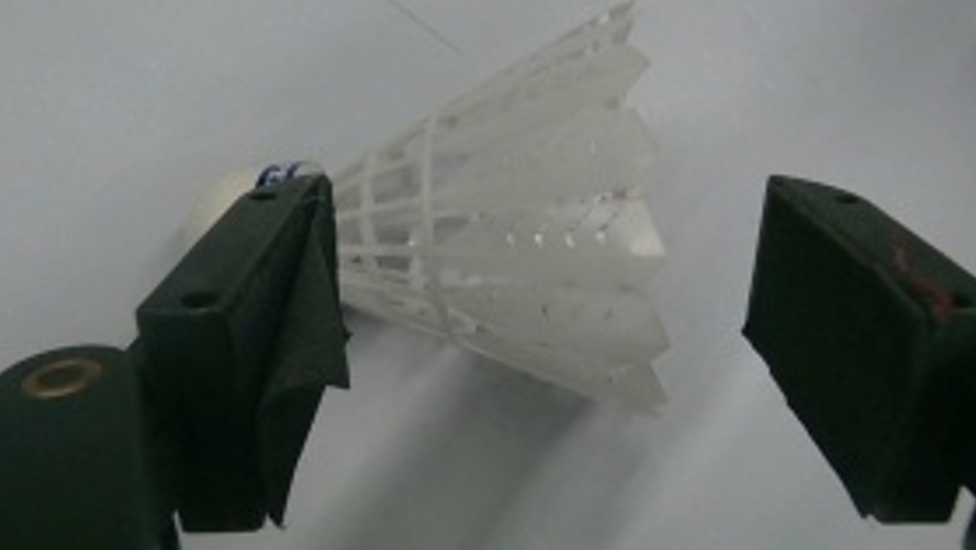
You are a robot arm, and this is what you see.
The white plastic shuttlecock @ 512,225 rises 5.7 centimetres from the table.
